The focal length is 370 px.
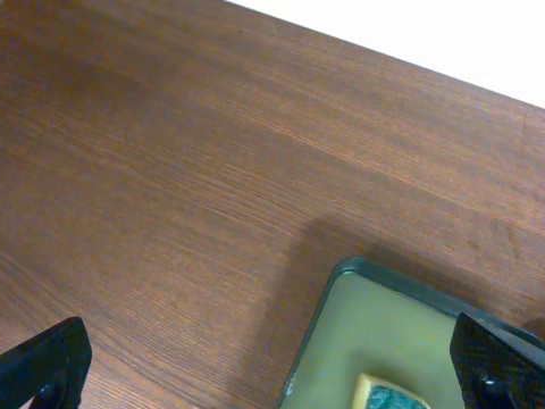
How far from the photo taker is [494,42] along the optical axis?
14.11 inches

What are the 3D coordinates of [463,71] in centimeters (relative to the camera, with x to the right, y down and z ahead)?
(21.2, -14.8, 40.5)

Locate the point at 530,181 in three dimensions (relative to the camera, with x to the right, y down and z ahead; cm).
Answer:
(26.7, -2.4, 37.8)

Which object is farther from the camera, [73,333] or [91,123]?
[91,123]

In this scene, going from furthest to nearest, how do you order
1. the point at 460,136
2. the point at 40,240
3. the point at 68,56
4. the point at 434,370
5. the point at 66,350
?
the point at 68,56 > the point at 460,136 > the point at 40,240 > the point at 434,370 > the point at 66,350

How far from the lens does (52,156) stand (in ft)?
1.281

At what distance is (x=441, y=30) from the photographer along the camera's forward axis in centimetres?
37.0

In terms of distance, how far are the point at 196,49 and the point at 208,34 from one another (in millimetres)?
25

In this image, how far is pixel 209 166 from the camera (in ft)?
1.264

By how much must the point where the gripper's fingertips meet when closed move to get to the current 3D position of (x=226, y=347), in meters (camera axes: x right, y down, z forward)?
(-0.040, 0.093, 0.232)

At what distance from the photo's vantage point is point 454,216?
0.366 meters

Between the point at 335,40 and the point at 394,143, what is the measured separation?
149 mm

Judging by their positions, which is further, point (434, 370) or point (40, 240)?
point (40, 240)

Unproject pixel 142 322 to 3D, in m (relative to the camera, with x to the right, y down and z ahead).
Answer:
(-0.118, 0.107, 0.334)

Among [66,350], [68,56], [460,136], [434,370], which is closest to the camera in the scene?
[66,350]

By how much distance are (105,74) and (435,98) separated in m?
0.378

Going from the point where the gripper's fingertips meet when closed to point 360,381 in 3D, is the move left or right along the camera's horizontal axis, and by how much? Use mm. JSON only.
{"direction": "right", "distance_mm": 76}

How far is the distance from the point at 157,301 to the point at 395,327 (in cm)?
21.8

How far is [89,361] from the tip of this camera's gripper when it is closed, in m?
0.049

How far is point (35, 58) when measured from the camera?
433 mm

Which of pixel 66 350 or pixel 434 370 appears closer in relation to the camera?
pixel 66 350

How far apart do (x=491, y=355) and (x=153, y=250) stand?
0.321 m

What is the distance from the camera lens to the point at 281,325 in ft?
1.093

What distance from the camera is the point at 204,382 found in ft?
1.043

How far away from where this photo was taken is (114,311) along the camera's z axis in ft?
1.107

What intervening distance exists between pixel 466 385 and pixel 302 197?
11.41 inches

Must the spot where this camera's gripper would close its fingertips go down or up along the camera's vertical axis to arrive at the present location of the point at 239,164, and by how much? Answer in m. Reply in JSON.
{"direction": "up", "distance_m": 0.076}
